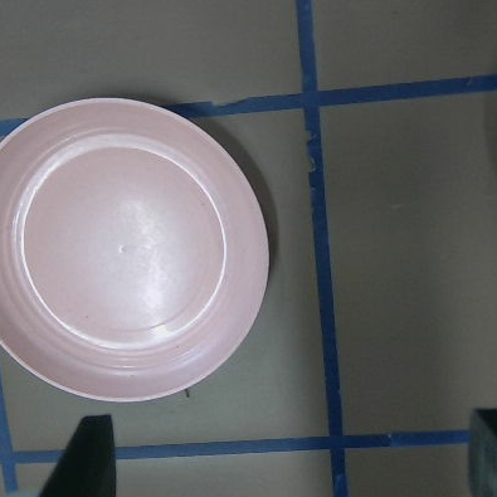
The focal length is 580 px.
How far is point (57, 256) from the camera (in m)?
0.41
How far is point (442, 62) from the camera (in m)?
0.38
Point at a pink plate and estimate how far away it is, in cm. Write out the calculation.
Location: (115, 235)
Edges: (115, 100), (115, 400)
Size in the image = 400 - 100 = 300 px
True size: about 20.4 cm
Distance from the camera = focal length * true size / size in the image = 580 * 20.4 / 300 = 39.4 cm
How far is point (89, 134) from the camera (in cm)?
38.5
